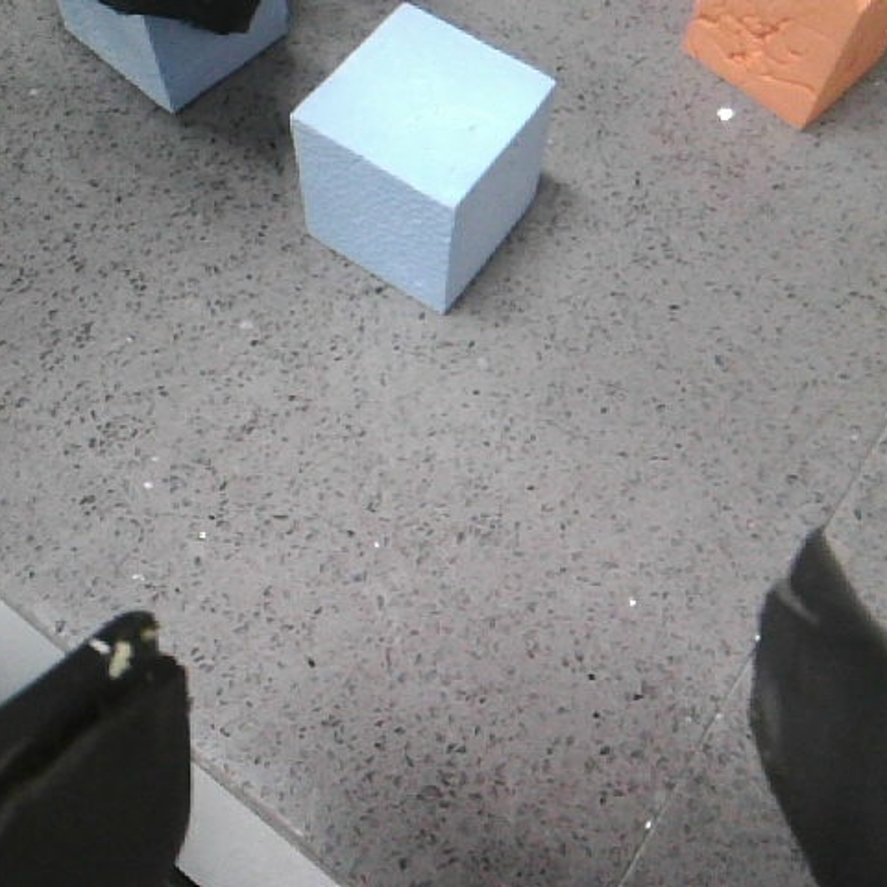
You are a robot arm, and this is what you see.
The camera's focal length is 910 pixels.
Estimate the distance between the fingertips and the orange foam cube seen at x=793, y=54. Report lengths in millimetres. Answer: The orange foam cube seen at x=793, y=54 is 299 millimetres away.
